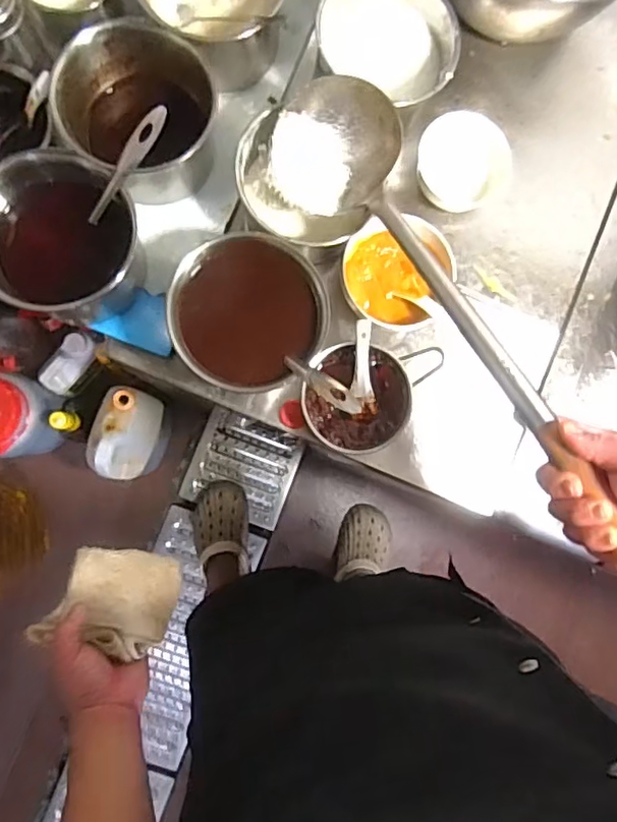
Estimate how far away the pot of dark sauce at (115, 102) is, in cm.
64.0
